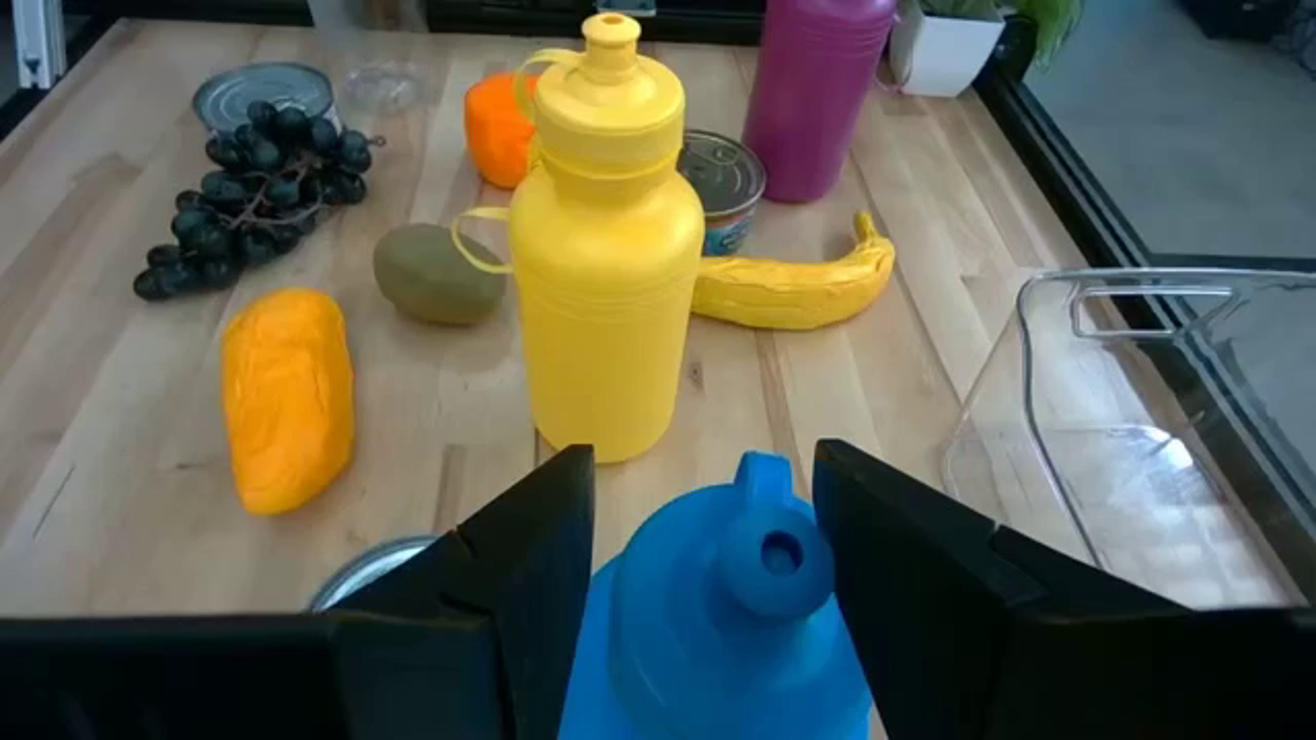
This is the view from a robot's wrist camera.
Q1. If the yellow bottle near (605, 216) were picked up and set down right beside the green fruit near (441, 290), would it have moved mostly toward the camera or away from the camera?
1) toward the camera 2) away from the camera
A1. 2)

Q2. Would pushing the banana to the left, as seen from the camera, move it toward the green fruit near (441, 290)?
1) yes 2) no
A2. 1)

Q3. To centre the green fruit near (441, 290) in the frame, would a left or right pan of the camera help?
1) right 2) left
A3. 2)

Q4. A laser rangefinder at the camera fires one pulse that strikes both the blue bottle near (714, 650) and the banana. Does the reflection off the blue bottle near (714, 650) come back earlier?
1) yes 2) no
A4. 1)

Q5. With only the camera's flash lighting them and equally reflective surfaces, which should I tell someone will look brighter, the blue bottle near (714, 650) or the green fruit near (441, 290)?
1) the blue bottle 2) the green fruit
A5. 1)

